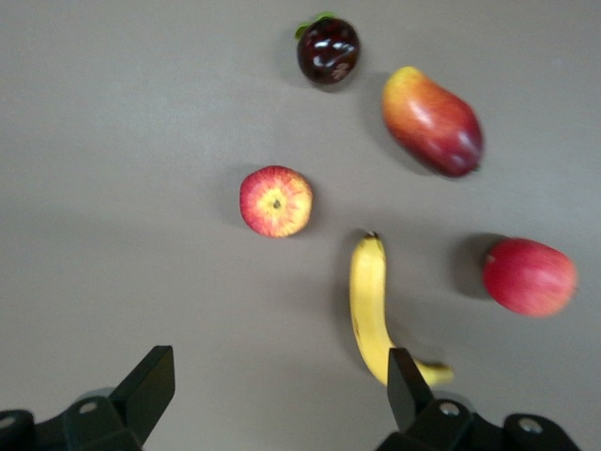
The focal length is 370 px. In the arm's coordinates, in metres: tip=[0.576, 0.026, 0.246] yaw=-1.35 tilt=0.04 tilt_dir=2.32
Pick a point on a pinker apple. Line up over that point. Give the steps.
Pinker apple: pixel (276, 194)
Spot straight below the gripper: (301, 260)
Gap right in the picture ≈ -0.020 m
Gap up in the picture ≈ 0.075 m
Picture right, in the arm's axes = (cos(yaw), sin(yaw)) = (cos(-1.35), sin(-1.35)) = (0.219, -0.976)
Picture up, in the arm's axes = (-sin(yaw), cos(yaw)) = (0.976, 0.219)
Move = gap right · picture right + gap up · picture up = -0.020 · (0.219, -0.976) + 0.075 · (0.976, 0.219) = (0.069, 0.036) m
New position = tip + move = (0.576, 0.026) + (0.069, 0.036) = (0.645, 0.062) m
Length of the move = √(0.069² + 0.036²) = 0.078 m
Already lined up (within 0.02 m)? 0.078 ≥ 0.02, so no
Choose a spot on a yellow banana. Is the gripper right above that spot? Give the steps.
Yellow banana: pixel (368, 262)
Spot straight below the gripper: (301, 260)
Gap right in the picture ≈ 0.070 m
Gap up in the picture ≈ 0.004 m
Picture right, in the arm's axes = (cos(yaw), sin(yaw)) = (cos(-1.35), sin(-1.35)) = (0.219, -0.976)
Picture up, in the arm's axes = (-sin(yaw), cos(yaw)) = (0.976, 0.219)
Move = gap right · picture right + gap up · picture up = 0.070 · (0.219, -0.976) + 0.004 · (0.976, 0.219) = (0.019, -0.067) m
New position = tip + move = (0.576, 0.026) + (0.019, -0.067) = (0.595, -0.041) m
Length of the move = √(0.019² + (-0.067)²) = 0.070 m
Lined up (within 0.02 m)? 0.070 ≥ 0.02, so no
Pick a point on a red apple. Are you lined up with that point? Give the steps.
Red apple: pixel (529, 276)
Spot straight below the gripper: (301, 260)
Gap right in the picture ≈ 0.214 m
Gap up in the picture ≈ -0.005 m
Picture right, in the arm's axes = (cos(yaw), sin(yaw)) = (cos(-1.35), sin(-1.35)) = (0.219, -0.976)
Picture up, in the arm's axes = (-sin(yaw), cos(yaw)) = (0.976, 0.219)
Move = gap right · picture right + gap up · picture up = 0.214 · (0.219, -0.976) + (-0.005) · (0.976, 0.219) = (0.042, -0.210) m
New position = tip + move = (0.576, 0.026) + (0.042, -0.210) = (0.618, -0.184) m
Length of the move = √(0.042² + (-0.210)²) = 0.214 m
Lined up (within 0.02 m)? 0.214 ≥ 0.02, so no
